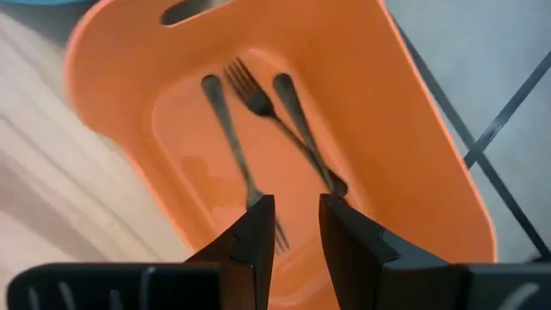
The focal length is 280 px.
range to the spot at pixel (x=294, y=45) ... 26.1 cm
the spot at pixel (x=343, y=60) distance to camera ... 22.7 cm
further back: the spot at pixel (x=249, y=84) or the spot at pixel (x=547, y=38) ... The spot at pixel (x=547, y=38)
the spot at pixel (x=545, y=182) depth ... 174.8 cm
